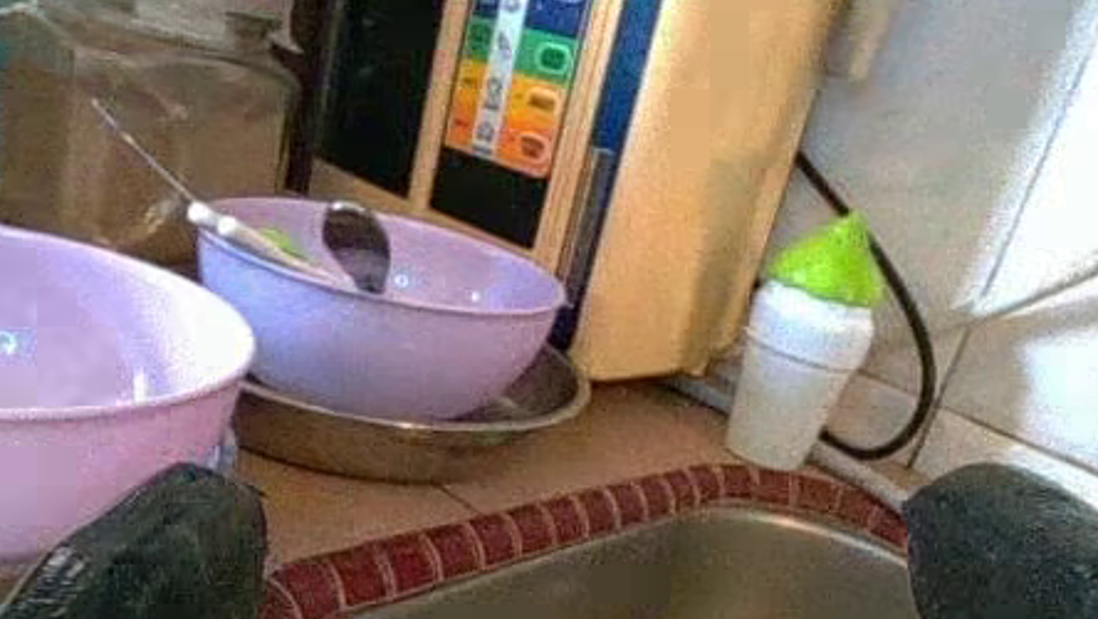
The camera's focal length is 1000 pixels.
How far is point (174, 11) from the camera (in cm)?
41.7
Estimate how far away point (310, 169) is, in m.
0.533
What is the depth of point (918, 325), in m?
0.469
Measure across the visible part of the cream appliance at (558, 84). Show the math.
Physical size ≈ 24.0 cm
Endpoints: (332, 47), (803, 125)
Apparent size = √((803 − 332)² + (125 − 47)²) = 477 px
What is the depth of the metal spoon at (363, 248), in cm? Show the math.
Physical size ≈ 3.1 cm
Endpoints: (329, 205), (386, 276)
Apparent size = √((386 − 329)² + (276 − 205)²) = 91 px
Distance = focal length × physical size ÷ apparent size = 1000 × 3.1 ÷ 91 = 34.1 cm
